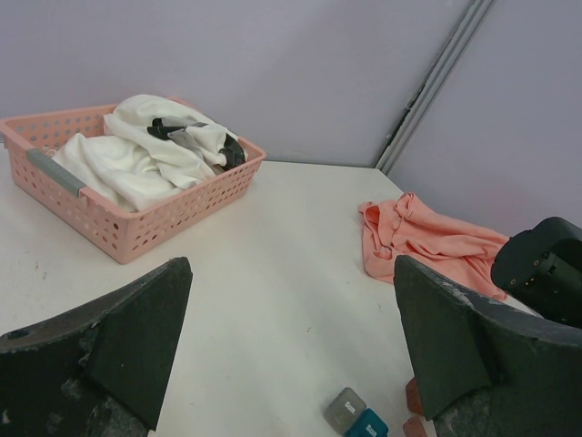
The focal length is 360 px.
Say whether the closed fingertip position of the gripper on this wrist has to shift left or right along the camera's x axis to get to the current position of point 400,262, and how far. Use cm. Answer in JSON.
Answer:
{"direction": "right", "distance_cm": 4.3}

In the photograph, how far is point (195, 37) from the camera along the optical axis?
1.865ft

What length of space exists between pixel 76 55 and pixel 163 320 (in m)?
0.54

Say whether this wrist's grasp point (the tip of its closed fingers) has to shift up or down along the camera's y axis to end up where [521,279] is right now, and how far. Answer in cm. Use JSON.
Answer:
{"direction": "down", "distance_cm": 2.7}

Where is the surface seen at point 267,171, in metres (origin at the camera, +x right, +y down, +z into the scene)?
(-0.058, -0.094, 0.720)

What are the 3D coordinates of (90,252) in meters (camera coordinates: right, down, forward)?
(-0.237, 0.040, 0.404)

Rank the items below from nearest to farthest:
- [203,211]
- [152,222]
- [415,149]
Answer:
[152,222], [203,211], [415,149]

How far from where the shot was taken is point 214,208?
0.54 meters

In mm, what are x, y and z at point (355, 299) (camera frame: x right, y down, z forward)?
(85, 118, 518)

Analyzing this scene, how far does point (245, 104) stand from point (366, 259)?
1.231ft

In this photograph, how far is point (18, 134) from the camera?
0.41 meters

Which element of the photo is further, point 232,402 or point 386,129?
point 386,129

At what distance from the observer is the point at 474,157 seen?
2.685 ft

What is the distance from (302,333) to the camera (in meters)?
0.43

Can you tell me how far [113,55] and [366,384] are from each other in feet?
1.89

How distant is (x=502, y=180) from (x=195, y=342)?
72.2cm

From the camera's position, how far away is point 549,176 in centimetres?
70.2

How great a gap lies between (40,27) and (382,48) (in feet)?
2.02

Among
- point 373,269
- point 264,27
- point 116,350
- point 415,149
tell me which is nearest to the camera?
point 116,350

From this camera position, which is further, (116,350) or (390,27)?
(390,27)

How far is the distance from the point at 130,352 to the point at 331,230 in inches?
21.74

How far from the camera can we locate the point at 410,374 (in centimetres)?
44.5

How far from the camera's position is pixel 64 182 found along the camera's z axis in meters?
0.37

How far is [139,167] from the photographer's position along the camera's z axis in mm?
466

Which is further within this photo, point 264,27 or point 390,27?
point 390,27

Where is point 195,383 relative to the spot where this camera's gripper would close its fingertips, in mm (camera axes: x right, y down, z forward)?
(-94, 138, 186)

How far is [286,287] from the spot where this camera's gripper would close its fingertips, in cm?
34.3
